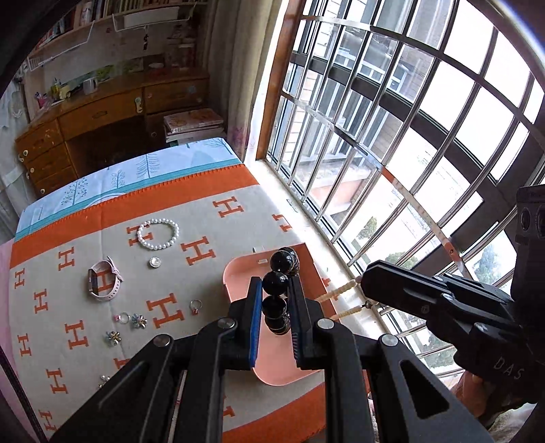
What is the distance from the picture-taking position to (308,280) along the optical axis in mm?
312

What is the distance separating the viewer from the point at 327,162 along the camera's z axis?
0.753 m

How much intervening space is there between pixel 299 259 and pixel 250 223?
11.5 cm

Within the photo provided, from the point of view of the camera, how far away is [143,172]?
16.15 inches

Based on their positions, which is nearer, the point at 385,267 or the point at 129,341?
the point at 385,267

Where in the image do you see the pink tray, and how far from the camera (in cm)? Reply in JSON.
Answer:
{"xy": [238, 276], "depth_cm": 30.4}

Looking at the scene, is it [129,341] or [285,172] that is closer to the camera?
[129,341]

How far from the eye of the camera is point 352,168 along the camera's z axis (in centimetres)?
65.2

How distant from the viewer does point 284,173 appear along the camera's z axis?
1.031 metres

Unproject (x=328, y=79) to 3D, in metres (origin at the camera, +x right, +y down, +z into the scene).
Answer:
(0.202, -0.538, 0.585)

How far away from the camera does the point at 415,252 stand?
1.646 feet

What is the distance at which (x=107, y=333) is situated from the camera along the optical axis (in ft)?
0.684

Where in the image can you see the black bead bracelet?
(281, 272)

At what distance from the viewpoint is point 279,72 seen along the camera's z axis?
2.350ft

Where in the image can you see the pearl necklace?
(335, 293)

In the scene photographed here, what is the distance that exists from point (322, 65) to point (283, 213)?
2.084ft

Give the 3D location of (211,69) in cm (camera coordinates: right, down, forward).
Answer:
(-31.3, -84.6, 82.9)

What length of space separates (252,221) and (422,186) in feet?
1.455

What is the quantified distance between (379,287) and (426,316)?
0.098 ft

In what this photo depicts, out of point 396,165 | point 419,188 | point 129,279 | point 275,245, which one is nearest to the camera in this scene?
point 129,279
